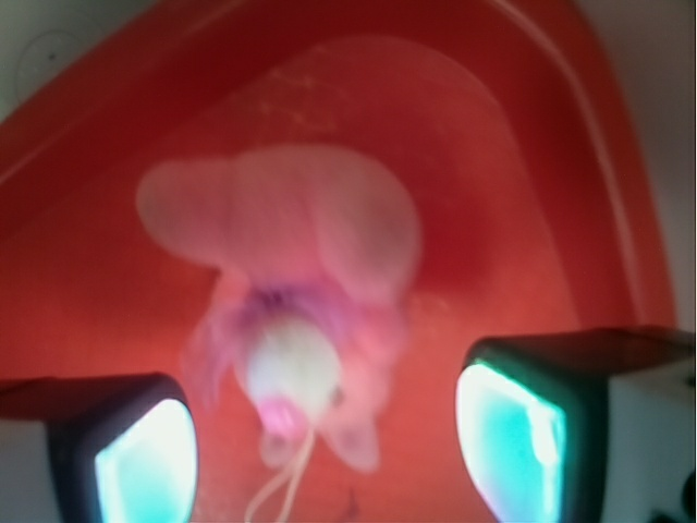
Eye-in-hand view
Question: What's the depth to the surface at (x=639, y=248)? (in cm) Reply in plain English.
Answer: From the viewpoint of this photo, the surface at (x=639, y=248) is 8.3cm away.

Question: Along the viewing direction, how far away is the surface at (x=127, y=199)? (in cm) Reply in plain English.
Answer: The z-distance from the camera to the surface at (x=127, y=199) is 8.2cm.

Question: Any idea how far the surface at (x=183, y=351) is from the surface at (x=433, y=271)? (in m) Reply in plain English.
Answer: The 3D distance between the surface at (x=183, y=351) and the surface at (x=433, y=271) comes to 0.066m.

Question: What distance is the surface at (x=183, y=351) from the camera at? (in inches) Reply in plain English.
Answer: The distance between the lens and the surface at (x=183, y=351) is 3.5in.

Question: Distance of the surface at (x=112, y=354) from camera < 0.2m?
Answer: Yes

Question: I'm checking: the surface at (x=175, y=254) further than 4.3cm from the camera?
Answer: Yes

